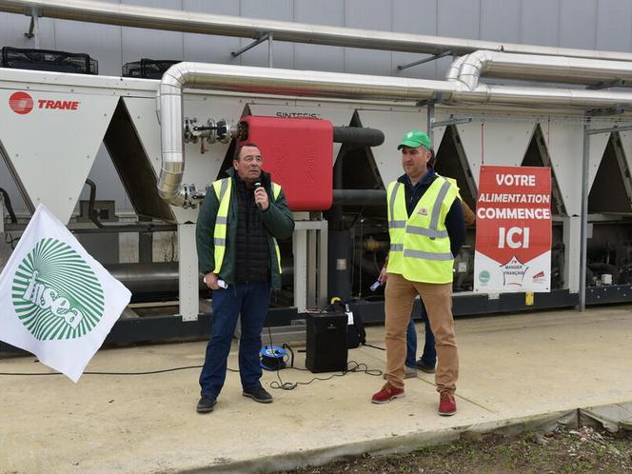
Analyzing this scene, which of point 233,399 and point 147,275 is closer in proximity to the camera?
point 233,399

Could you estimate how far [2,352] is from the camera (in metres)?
5.60

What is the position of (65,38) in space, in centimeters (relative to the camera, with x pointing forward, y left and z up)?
(841, 326, 258)

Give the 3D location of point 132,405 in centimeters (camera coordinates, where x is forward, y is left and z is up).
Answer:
(429, 121, -112)

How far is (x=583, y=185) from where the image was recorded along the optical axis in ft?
25.6

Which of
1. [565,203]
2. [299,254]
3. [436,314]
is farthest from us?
[565,203]

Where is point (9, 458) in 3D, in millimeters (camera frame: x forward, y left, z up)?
(3410, 1614, -1167)

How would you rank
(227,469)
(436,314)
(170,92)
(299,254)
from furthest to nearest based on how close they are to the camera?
(299,254) → (170,92) → (436,314) → (227,469)

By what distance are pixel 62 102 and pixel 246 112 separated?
1.71 meters

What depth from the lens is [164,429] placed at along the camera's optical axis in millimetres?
3837

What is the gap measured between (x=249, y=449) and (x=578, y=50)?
7.54 meters

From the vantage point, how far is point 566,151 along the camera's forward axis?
7716mm

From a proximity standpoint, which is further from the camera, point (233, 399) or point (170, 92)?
point (170, 92)

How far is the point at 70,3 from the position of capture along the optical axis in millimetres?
6940

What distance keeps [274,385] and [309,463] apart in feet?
4.16

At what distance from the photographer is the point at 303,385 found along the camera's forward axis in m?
4.80

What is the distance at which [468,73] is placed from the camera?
6.64 meters

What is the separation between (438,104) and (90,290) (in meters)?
4.19

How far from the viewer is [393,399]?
4.44m

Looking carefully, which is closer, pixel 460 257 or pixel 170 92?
pixel 170 92

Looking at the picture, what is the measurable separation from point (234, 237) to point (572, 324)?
15.3 feet

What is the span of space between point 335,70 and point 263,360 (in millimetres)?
5767

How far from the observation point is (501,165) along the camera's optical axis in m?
7.41
